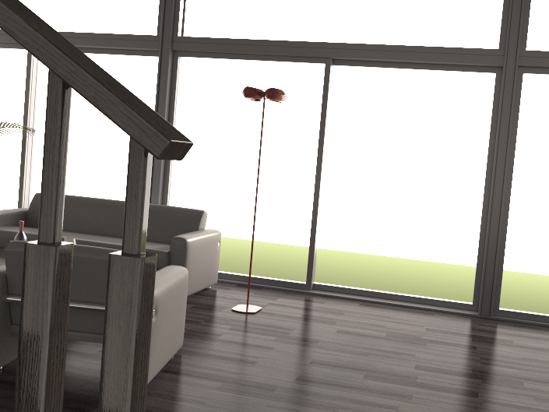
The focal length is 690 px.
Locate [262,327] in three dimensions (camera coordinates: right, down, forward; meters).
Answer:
(-0.09, 0.89, 5.09)

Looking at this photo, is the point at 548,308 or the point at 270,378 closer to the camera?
the point at 270,378

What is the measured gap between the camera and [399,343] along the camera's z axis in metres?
4.97

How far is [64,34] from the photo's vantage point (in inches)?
280

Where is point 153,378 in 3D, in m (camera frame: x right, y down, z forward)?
(-0.66, 0.94, 3.78)

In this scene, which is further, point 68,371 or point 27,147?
point 27,147

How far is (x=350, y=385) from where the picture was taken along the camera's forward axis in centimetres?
393

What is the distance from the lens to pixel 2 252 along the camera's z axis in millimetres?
6479

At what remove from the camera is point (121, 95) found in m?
0.80

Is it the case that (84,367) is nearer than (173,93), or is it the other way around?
(84,367)

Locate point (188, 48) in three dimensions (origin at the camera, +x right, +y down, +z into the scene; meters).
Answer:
(-0.85, -1.54, 6.75)

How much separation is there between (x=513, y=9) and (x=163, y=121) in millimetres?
5748

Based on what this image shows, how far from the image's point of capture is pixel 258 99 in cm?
566

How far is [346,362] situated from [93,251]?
5.87ft

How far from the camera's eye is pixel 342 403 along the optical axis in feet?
11.9

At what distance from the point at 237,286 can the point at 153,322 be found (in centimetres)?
306

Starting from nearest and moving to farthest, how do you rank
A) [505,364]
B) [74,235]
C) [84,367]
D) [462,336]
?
[84,367], [505,364], [462,336], [74,235]

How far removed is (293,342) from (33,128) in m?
4.23

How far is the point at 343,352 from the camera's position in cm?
460

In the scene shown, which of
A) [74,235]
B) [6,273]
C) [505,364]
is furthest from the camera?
[74,235]

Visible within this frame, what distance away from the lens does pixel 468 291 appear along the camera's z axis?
24.1ft

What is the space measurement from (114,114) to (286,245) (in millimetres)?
9163

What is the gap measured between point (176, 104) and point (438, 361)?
3738 mm
